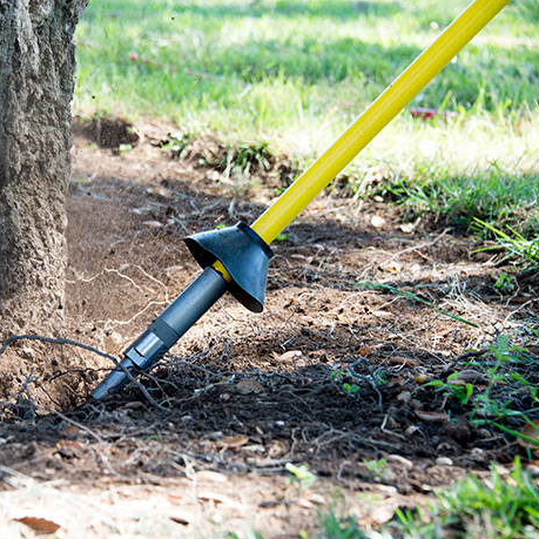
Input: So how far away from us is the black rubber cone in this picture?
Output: Somewhere near 1.19 meters.
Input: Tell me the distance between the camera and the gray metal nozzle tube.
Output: 1.22 meters.
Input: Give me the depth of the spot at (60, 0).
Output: I'd estimate 1.23 meters.
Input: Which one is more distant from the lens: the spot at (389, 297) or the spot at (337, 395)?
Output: the spot at (389, 297)
